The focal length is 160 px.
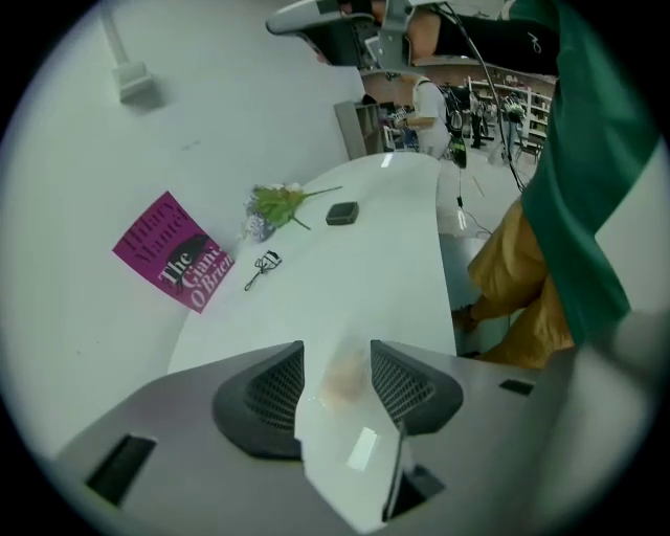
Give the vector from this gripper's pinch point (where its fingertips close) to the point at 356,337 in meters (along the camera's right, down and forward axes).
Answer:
(0.017, 0.035, 0.075)

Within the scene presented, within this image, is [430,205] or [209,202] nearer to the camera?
[430,205]

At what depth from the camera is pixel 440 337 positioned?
0.153 m

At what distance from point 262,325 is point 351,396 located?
6.83 inches

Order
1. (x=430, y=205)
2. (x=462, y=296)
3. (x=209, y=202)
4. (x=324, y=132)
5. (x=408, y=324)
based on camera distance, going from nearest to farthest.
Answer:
(x=408, y=324) < (x=430, y=205) < (x=209, y=202) < (x=324, y=132) < (x=462, y=296)

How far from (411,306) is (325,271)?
5.80 inches

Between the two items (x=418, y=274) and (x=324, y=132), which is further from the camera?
(x=324, y=132)

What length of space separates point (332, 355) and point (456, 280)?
114.2cm

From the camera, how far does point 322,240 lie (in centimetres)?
32.2

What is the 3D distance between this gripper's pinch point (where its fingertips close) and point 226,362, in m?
0.080

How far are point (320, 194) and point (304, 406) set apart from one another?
51.7cm

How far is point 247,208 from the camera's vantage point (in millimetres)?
361

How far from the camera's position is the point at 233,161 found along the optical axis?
0.385 meters

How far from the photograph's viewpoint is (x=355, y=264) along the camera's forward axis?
0.257 meters

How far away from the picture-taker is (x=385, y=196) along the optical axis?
1.183ft

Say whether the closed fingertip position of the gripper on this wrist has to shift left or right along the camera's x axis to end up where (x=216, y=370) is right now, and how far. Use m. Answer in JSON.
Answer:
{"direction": "left", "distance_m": 0.068}

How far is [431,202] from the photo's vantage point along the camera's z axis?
0.299 m

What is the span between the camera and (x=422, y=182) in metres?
0.360

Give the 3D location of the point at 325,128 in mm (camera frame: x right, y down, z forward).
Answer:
(-62, -790, 726)

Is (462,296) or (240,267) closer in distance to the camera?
(240,267)

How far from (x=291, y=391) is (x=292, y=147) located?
79.2 centimetres

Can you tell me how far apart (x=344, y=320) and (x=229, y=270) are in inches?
13.41

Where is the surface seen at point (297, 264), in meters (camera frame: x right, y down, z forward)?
(-0.074, -0.004, 0.300)

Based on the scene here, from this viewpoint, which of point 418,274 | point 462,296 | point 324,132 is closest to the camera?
point 418,274

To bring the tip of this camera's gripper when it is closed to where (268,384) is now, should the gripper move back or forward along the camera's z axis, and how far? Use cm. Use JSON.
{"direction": "back", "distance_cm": 4.2}

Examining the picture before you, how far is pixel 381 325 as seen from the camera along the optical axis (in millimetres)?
185

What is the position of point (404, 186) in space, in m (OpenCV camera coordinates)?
(0.179, -0.209, 0.367)
